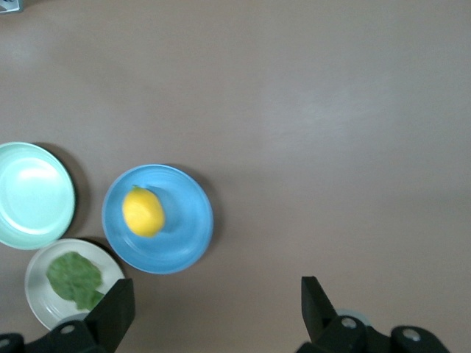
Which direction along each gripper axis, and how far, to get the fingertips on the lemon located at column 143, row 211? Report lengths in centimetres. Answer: In gripper coordinates, the offset from the fingertips to the lemon located at column 143, row 211 is 14.0 cm to the left, 3.0 cm down and 30.1 cm forward.
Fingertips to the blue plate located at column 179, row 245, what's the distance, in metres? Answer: Estimated at 0.373 m.
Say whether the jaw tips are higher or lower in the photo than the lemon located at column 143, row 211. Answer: The jaw tips are lower in the photo.
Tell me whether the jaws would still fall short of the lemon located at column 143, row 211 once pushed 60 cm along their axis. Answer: no
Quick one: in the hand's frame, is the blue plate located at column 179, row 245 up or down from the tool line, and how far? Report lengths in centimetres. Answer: For the arm to point straight at the blue plate located at column 179, row 245, its up/down shift in the tool frame is 10.6 cm down.
